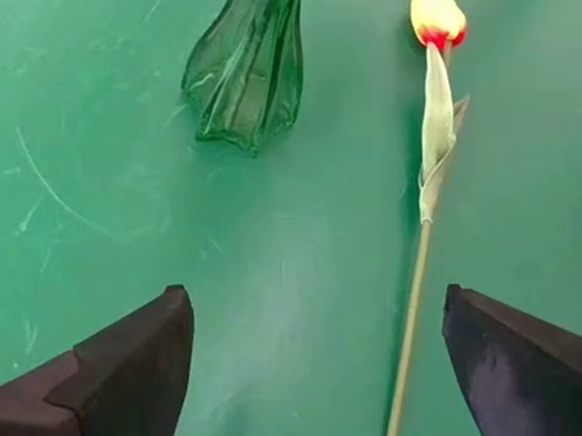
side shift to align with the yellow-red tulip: 88 millimeters right
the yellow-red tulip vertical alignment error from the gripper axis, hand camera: 70 millimeters up
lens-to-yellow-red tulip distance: 308 millimeters
